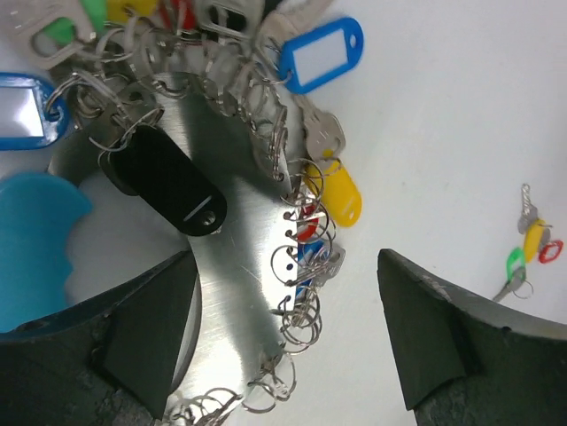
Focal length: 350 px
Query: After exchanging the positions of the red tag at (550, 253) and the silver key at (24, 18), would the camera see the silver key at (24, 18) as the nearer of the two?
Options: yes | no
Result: no
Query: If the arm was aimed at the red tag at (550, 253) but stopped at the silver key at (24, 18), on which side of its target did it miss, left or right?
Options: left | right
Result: left
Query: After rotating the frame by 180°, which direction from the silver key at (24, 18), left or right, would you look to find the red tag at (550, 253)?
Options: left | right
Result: left
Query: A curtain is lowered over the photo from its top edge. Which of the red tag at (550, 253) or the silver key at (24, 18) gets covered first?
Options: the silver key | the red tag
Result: the silver key
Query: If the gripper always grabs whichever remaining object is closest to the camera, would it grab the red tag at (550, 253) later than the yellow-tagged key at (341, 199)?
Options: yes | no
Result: yes
